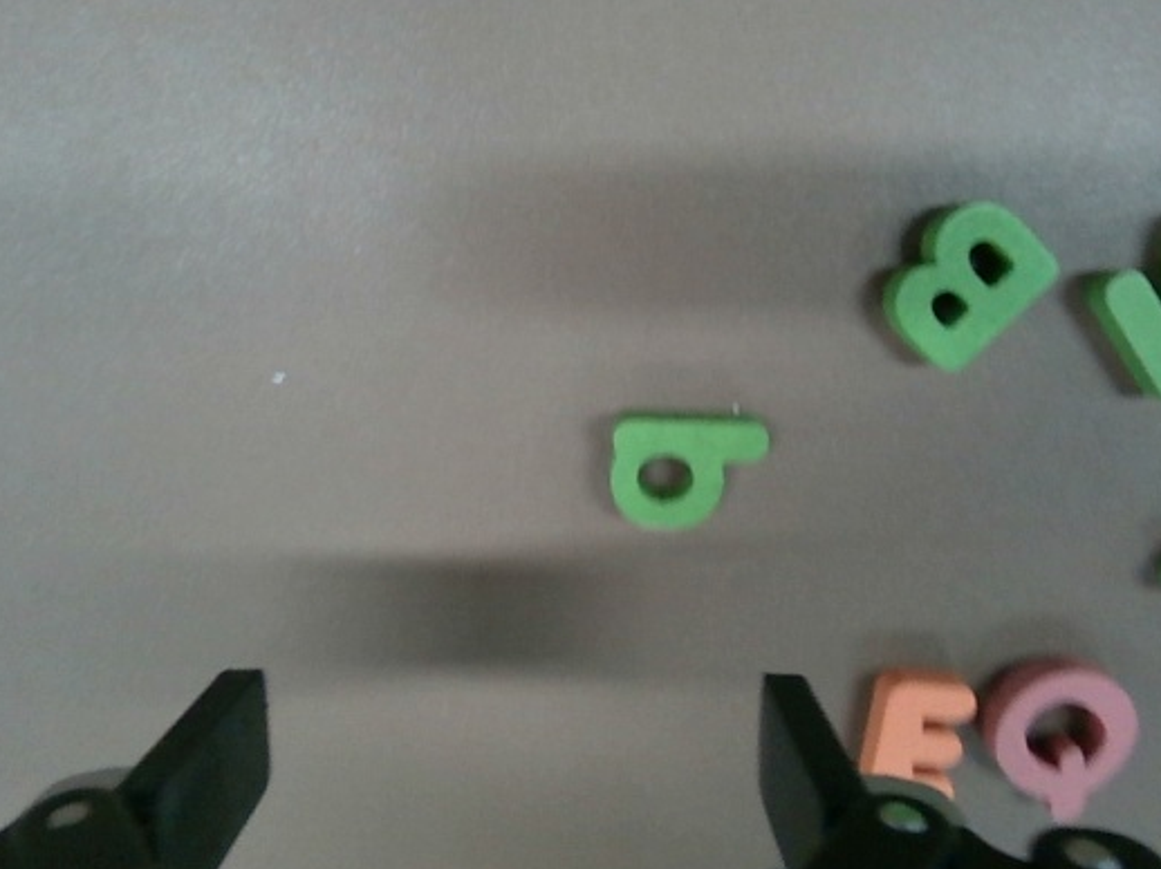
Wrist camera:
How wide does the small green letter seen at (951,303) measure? 3.2 cm
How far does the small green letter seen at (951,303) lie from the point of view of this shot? 18.1 cm
